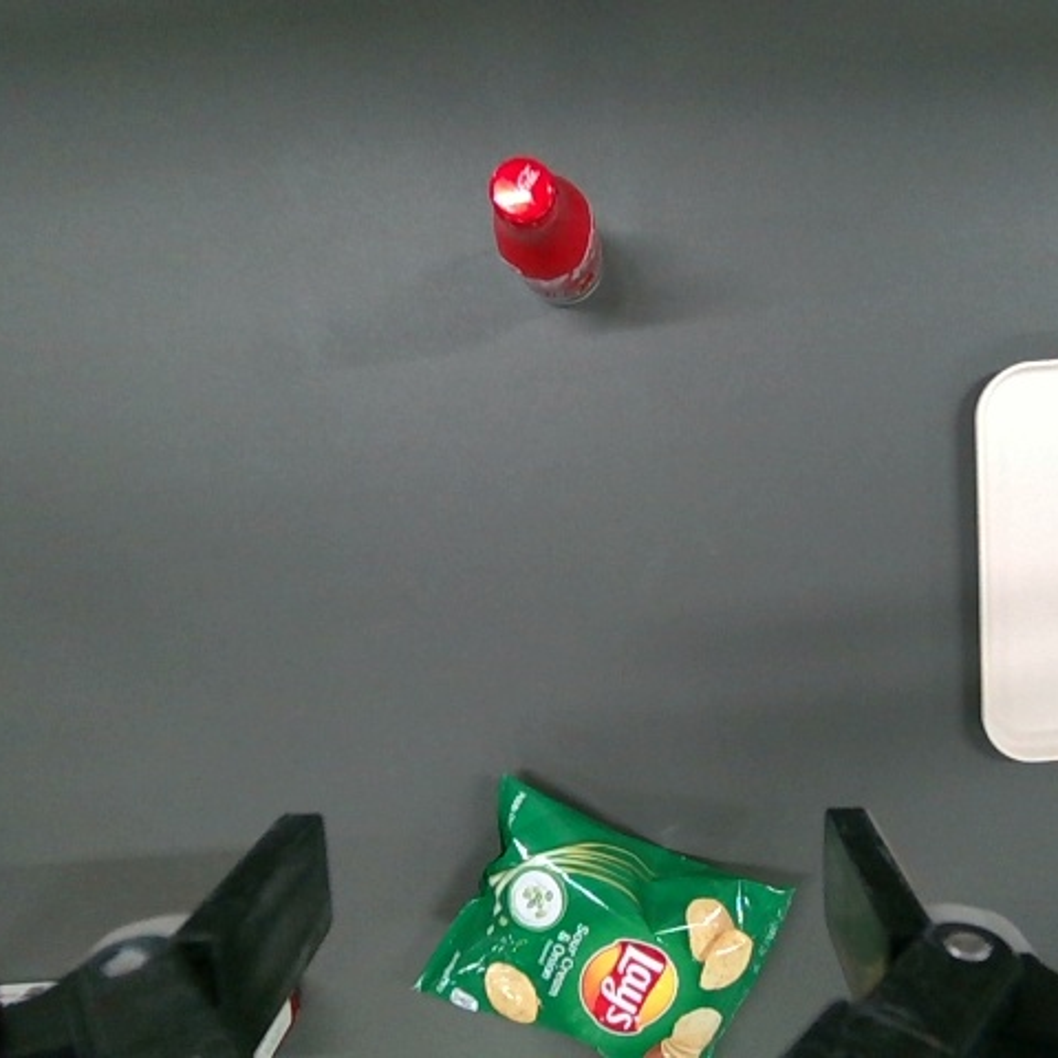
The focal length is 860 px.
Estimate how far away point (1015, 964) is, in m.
0.101
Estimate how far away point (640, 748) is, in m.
0.589
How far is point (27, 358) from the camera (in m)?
0.548
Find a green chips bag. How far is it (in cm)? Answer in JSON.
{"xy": [605, 937], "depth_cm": 51.8}
